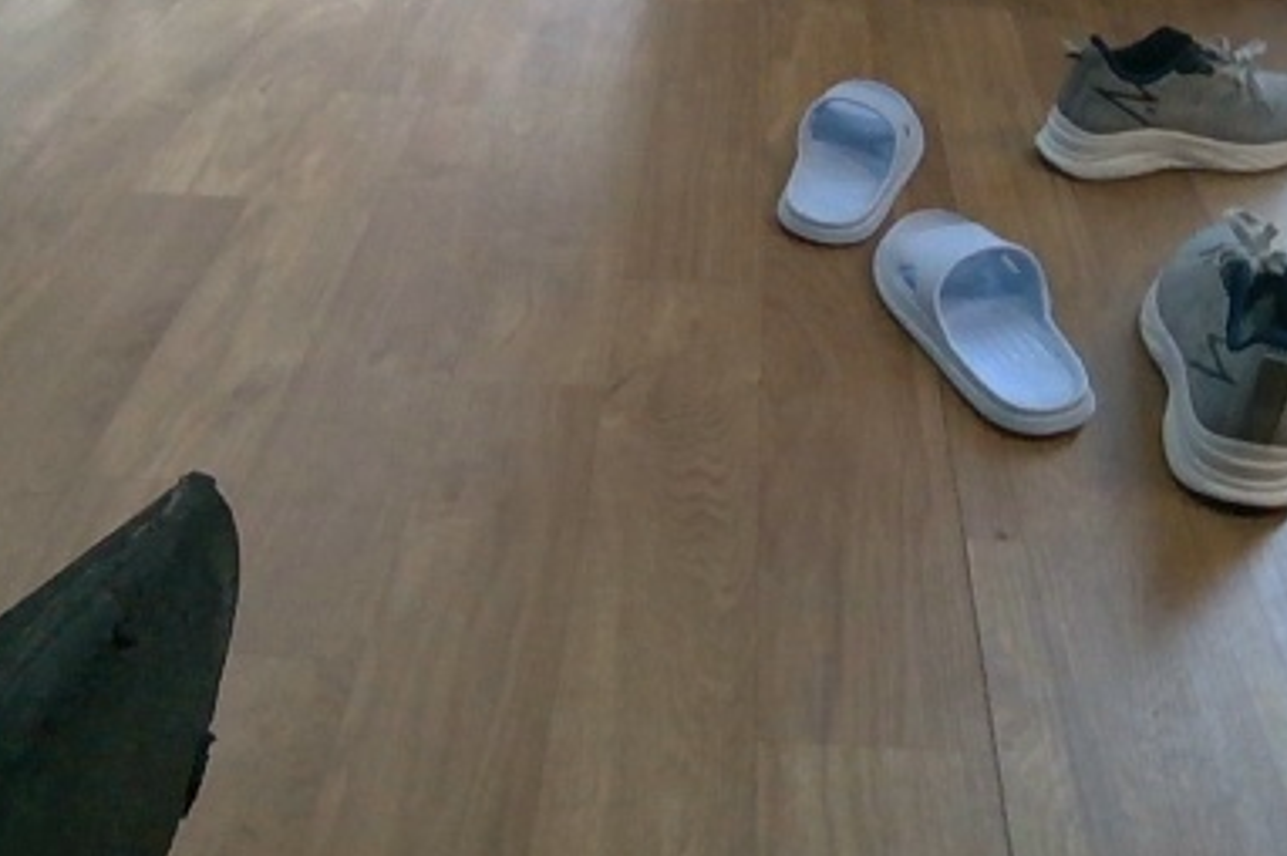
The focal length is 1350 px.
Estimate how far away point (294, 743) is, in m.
0.68
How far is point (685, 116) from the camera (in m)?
1.23
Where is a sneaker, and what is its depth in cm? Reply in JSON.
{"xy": [1164, 102], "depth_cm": 111.1}
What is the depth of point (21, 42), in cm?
139.4
